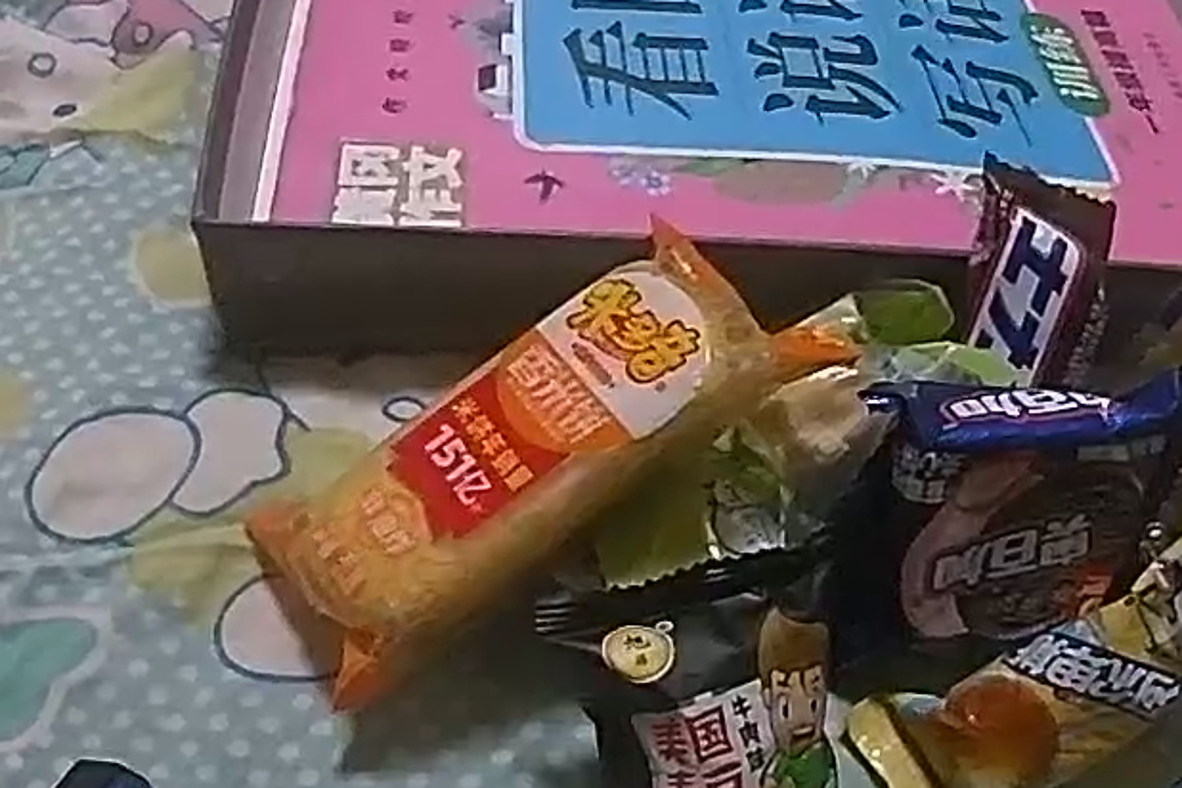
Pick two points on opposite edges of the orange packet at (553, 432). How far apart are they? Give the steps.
Actual span ≈ 9.2 cm
Endpoints: (301, 613), (741, 298)
Apparent span = √((741 - 301)² + (613 - 298)²) = 541 px
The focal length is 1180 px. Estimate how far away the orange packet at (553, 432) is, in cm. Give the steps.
Distance from the camera = focal length × actual span / apparent span = 1180 × 9.2 / 541 = 20.1 cm
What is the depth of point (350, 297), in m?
0.233
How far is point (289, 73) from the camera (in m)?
0.286
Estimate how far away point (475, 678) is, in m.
0.209
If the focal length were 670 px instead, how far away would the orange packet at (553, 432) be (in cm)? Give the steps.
Distance from the camera = focal length × actual span / apparent span = 670 × 9.2 / 541 = 11.4 cm
